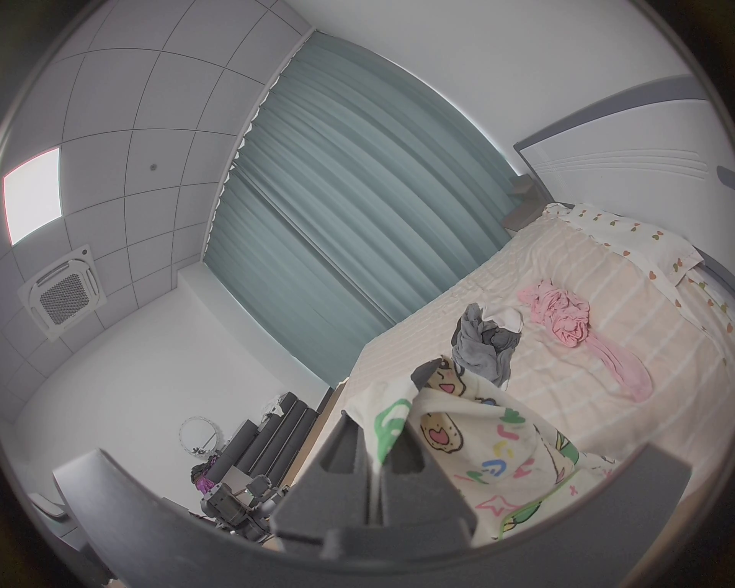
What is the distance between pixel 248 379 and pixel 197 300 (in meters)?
1.342

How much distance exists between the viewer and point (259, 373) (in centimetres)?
244.3

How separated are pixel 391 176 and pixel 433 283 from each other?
971 mm

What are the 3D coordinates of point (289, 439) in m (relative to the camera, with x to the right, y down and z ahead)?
(-0.960, 1.817, 2.035)

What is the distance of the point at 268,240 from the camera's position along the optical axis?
202.0cm

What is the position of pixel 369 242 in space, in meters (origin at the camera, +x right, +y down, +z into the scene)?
(0.028, -0.452, 1.710)

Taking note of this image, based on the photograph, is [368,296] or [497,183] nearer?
[497,183]

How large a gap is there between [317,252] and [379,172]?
3.083 feet

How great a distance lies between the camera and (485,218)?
1.384 meters

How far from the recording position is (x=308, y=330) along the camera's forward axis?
2422 mm

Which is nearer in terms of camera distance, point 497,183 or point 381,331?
point 497,183

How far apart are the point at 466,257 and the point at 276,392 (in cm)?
285.8

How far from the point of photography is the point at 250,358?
242.0 cm

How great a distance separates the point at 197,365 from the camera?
6.665ft

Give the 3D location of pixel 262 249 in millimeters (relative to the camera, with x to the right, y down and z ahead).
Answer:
(-1216, -512, 2105)

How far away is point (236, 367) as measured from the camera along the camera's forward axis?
7.616ft

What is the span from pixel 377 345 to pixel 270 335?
1862 mm

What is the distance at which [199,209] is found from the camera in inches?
73.20

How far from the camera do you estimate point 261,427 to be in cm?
198.0

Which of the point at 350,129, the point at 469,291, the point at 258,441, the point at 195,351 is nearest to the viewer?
the point at 469,291

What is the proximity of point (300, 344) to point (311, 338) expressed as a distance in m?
0.260

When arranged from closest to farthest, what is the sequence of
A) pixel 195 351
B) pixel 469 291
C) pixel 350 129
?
1. pixel 469 291
2. pixel 350 129
3. pixel 195 351

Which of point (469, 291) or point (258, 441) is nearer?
point (469, 291)
